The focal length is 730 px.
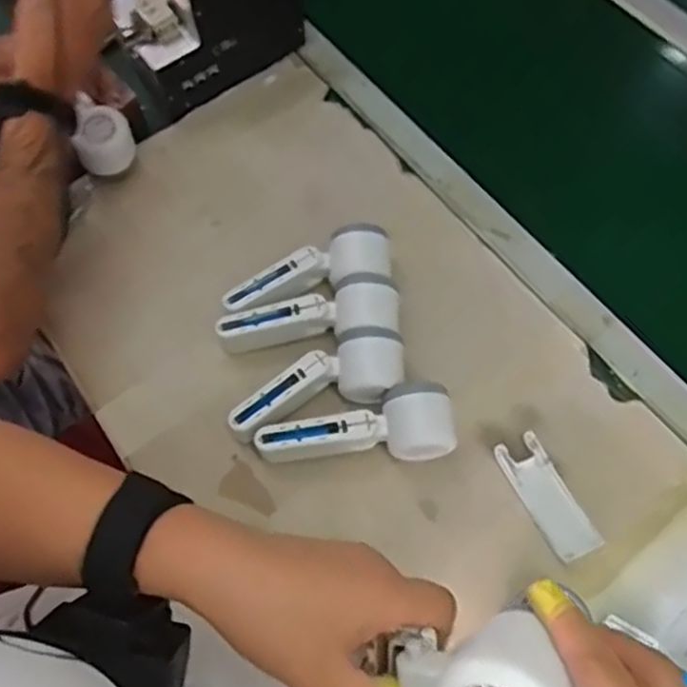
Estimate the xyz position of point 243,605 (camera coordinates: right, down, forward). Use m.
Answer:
(-0.044, 0.114, 0.322)

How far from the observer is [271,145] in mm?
750

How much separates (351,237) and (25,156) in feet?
0.951

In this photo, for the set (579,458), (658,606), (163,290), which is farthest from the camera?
(163,290)

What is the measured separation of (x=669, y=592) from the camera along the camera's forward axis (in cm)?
59.2

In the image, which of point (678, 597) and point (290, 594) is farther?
point (678, 597)

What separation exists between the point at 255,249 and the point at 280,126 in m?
0.138

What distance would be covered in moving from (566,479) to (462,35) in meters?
0.824

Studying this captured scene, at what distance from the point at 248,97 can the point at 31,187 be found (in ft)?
0.931

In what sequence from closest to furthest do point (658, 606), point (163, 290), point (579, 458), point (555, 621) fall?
1. point (555, 621)
2. point (658, 606)
3. point (579, 458)
4. point (163, 290)

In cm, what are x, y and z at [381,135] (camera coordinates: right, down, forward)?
(3.9, -21.8, 75.7)

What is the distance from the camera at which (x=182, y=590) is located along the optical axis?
323 millimetres

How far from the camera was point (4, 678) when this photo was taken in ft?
0.782

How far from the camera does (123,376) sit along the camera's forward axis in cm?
73.2

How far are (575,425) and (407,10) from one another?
0.723 meters

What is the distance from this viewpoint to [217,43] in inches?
28.59

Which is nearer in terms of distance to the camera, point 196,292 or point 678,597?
point 678,597

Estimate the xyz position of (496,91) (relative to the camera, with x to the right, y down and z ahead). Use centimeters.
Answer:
(25.9, -43.0, 124.0)

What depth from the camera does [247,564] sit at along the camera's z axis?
327mm

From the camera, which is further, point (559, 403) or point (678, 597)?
point (559, 403)

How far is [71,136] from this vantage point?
650 millimetres

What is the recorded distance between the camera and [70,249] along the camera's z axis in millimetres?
660

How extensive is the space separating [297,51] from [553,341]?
421 mm
